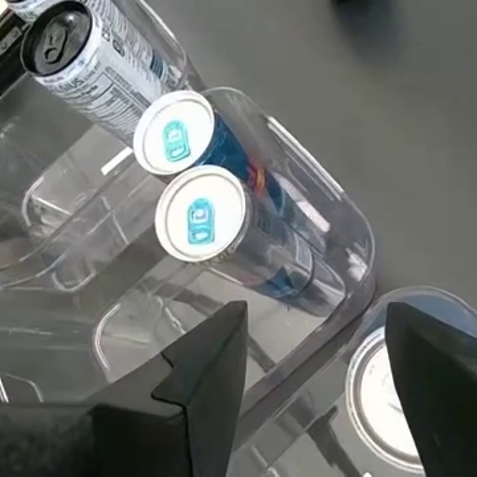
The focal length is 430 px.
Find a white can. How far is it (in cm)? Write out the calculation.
Pixel: (81, 61)
Edges: (67, 101), (116, 34)
Size in the image = √((116 - 67)² + (101 - 34)²) = 83 px
Physical size ≈ 5.3 cm
Depth = focal length × physical size / size in the image = 430 × 5.3 / 83 = 27.5 cm
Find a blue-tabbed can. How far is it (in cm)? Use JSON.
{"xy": [184, 138], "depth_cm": 23.7}
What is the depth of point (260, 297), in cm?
34.9
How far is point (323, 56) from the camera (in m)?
0.394
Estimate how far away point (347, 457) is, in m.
0.296
